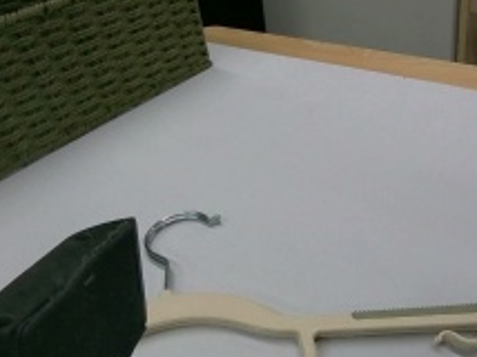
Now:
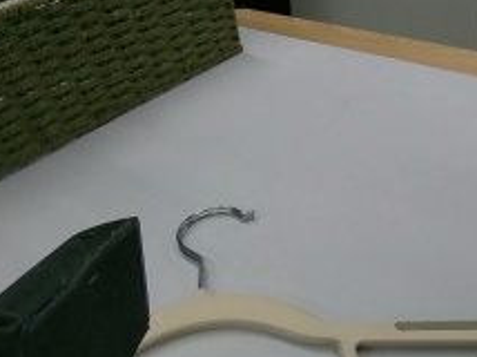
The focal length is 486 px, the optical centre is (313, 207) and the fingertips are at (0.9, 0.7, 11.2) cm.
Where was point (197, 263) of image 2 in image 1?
[163, 266]
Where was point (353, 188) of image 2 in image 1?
[316, 191]
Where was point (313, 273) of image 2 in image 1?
[275, 271]
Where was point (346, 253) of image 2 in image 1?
[308, 251]
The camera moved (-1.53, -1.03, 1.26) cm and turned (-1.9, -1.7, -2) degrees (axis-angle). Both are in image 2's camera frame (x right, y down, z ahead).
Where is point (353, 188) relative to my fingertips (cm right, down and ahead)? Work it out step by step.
Same point in image 1: (316, 191)
Lens distortion: small
With the camera's turn undone = (316, 191) rotated by (1.9, 1.7, 2) degrees = (331, 175)
Parallax in x = 331 - 353 = -22 px
Pixels from centre = 331 - 313 = 18 px
Depth = (focal length × move right - pixels from centre × move ahead) / parallax = (486 × (-1.53) - 18 × 1.26) / (-22) = (-743.58 - 22.68) / (-22) = -766.26 / (-22) = 34.8 cm
Right of the camera = (x - centre x) × depth / focal length = (353 - 313) × 34.8 / 486 = 2.9 cm
Down from the camera = (y - centre y) × depth / focal length = (188 - 207) × 34.8 / 486 = -1.4 cm
From the fingertips = (right, down, depth) - fingertips = (2.9, -1.4, 34.8) - (0.9, 0.7, 11.2) = (2.0, -2.1, 23.6) cm
Would closing now pinch that exact spot? no
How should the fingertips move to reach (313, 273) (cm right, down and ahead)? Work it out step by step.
Same point in image 1: (275, 271)
Lens distortion: small
With the camera's turn undone = (275, 271) rotated by (1.9, 1.7, 2) degrees = (288, 253)
Parallax in x = 288 - 313 = -25 px
Pixels from centre = 288 - 313 = -25 px
Depth = (focal length × move right - pixels from centre × move ahead) / parallax = (486 × (-1.53) - (-25) × 1.26) / (-25) = (-743.58 - (-31.5)) / (-25) = -712.08 / (-25) = 28.5 cm
Right of the camera = (x - centre x) × depth / focal length = (313 - 313) × 28.5 / 486 = 0.0 cm
Down from the camera = (y - centre y) × depth / focal length = (273 - 207) × 28.5 / 486 = 3.9 cm
From the fingertips = (right, down, depth) - fingertips = (0.0, 3.9, 28.5) - (0.9, 0.7, 11.2) = (-0.9, 3.2, 17.3) cm
Would closing now pinch that exact spot? no
